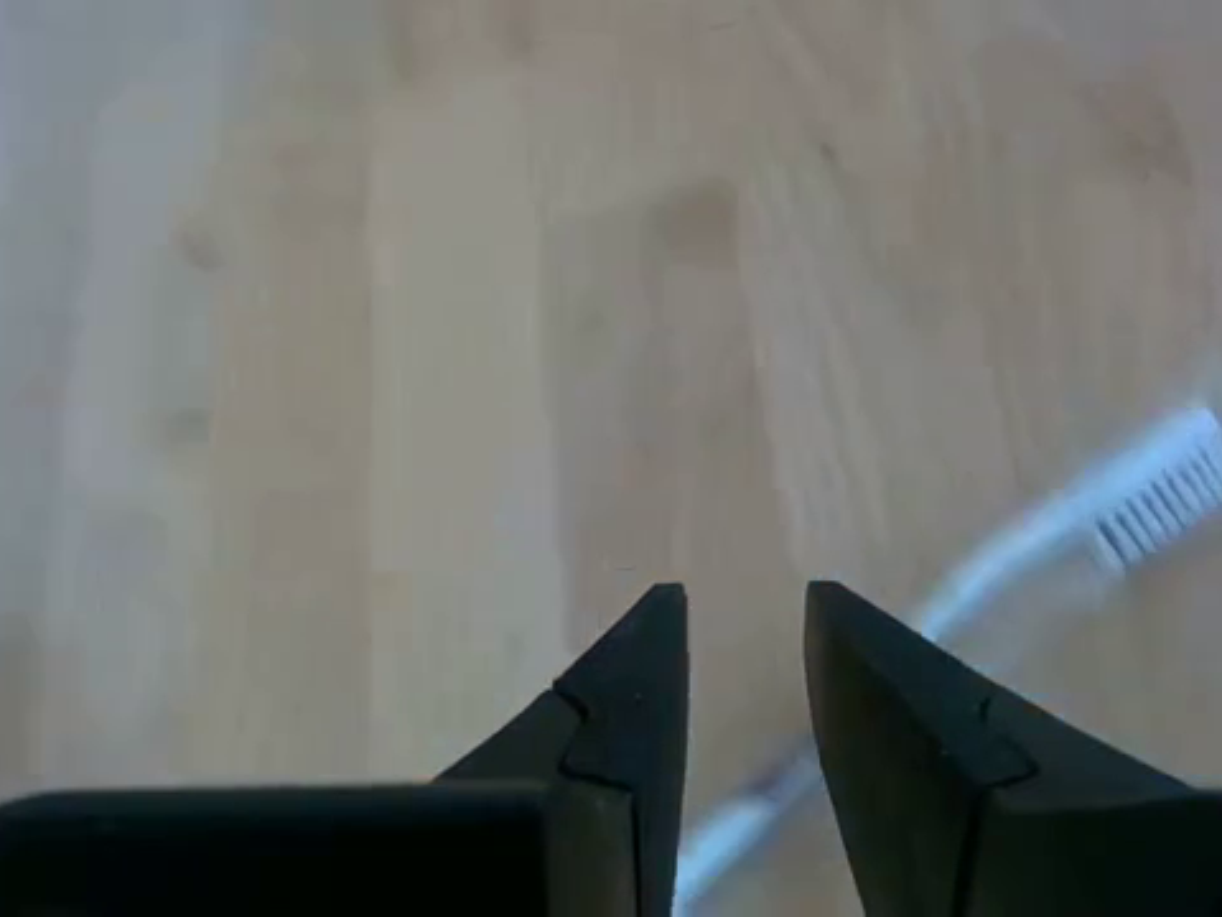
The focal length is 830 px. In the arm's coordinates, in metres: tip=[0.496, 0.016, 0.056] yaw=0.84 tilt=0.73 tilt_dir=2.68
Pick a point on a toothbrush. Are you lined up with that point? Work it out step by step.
Toothbrush: pixel (1162, 485)
Spot straight below the gripper: (784, 660)
Offset right in the picture: about 0.069 m
Offset up in the picture: about 0.027 m
Picture right, in the arm's axes = (cos(yaw), sin(yaw)) = (cos(0.84), sin(0.84)) = (0.667, 0.745)
Picture up, in the arm's axes = (-sin(yaw), cos(yaw)) = (-0.745, 0.667)
Move = offset right * picture right + offset up * picture up = 0.069 * (0.667, 0.745) + 0.027 * (-0.745, 0.667) = (0.026, 0.069) m
Goal = tip + move = (0.496, 0.016) + (0.026, 0.069) = (0.522, 0.085) m
Distance to move = sqrt(0.026^2 + 0.069^2) = 0.074 m
Lined up (within 0.02 m)? 0.074 >= 0.02, so no
